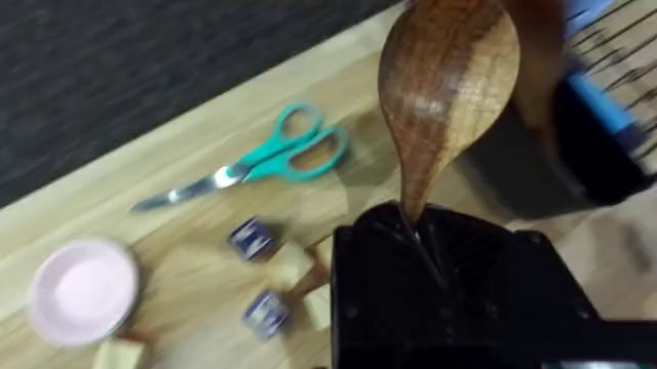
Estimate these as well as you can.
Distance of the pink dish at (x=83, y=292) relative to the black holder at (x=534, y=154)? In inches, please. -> Best guess: 14.7 inches.
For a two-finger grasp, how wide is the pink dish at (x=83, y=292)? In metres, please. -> That'd be about 0.085 metres.
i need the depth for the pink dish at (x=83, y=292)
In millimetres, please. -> 309 millimetres, roughly.
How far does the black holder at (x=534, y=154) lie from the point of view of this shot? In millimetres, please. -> It's 275 millimetres away.
